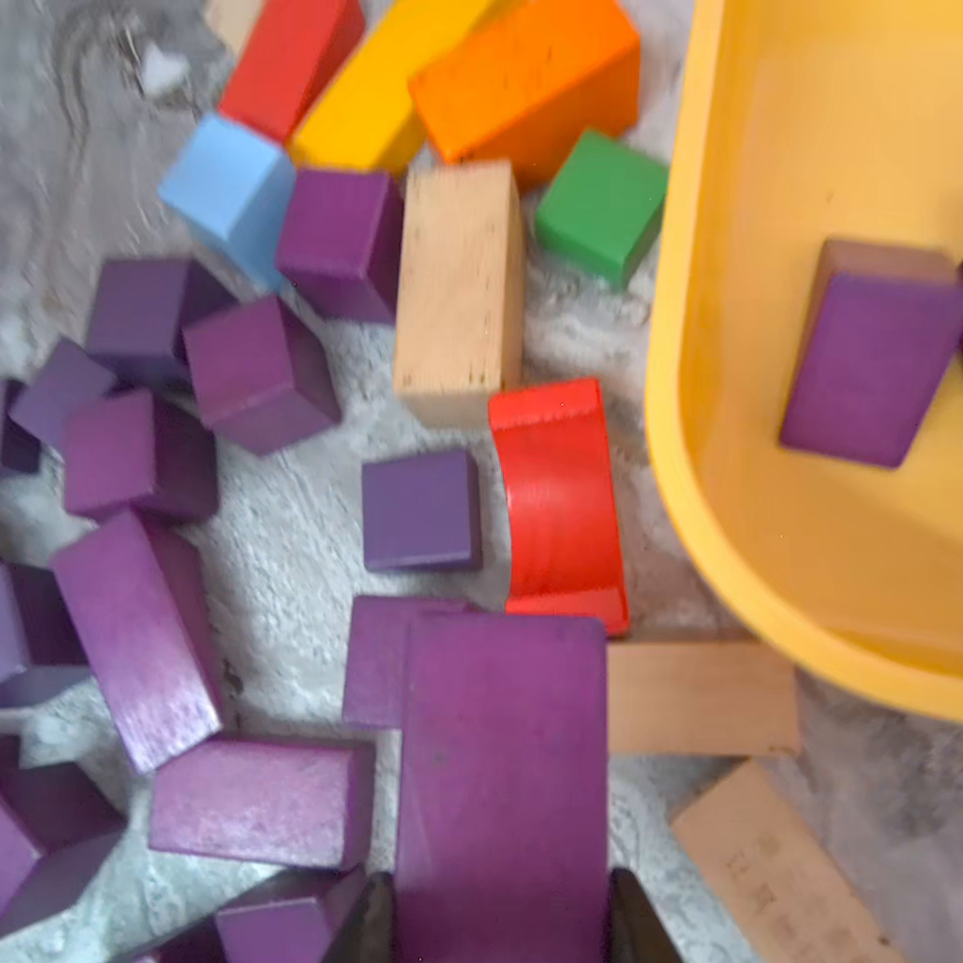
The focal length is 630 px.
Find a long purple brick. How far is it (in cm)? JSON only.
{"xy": [127, 573], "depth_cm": 17.5}
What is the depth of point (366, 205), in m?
0.173
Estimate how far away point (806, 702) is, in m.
0.157
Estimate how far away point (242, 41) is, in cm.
22.6
